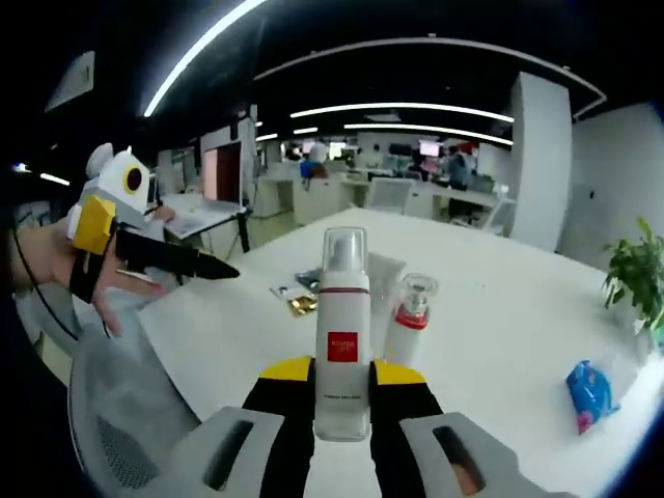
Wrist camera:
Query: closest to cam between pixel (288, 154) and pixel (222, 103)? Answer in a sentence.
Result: I'd say pixel (222, 103).
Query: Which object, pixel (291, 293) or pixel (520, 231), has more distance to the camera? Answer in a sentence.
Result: It would be pixel (520, 231).
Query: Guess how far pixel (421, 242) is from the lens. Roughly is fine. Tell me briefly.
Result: Around 79 cm.
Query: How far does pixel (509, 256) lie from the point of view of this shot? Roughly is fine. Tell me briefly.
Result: 69 cm.
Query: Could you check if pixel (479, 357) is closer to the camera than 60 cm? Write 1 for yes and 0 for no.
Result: 1
